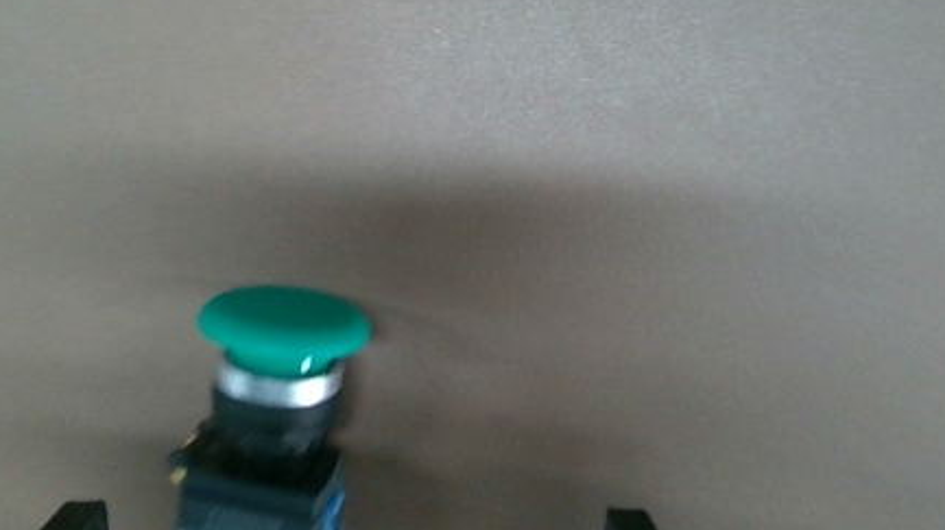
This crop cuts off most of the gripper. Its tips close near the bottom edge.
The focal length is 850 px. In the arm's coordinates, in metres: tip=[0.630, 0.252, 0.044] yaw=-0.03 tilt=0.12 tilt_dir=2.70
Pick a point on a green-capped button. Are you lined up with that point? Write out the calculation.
Green-capped button: pixel (280, 332)
Spot straight below the gripper: (398, 442)
Offset right in the image ≈ -0.022 m
Offset up in the image ≈ 0.033 m
Image right, in the arm's axes = (cos(yaw), sin(yaw)) = (cos(-0.03), sin(-0.03)) = (1.000, -0.030)
Image up, in the arm's axes = (-sin(yaw), cos(yaw)) = (0.030, 1.000)
Move = offset right × image right + offset up × image up = -0.022 × (1.000, -0.030) + 0.033 × (0.030, 1.000) = (-0.021, 0.034) m
Target = tip + move = (0.630, 0.252) + (-0.021, 0.034) = (0.609, 0.286) m
Distance to move = √((-0.021)² + 0.034²) = 0.040 m
Lined up (within 0.02 m)? 0.040 ≥ 0.02, so no
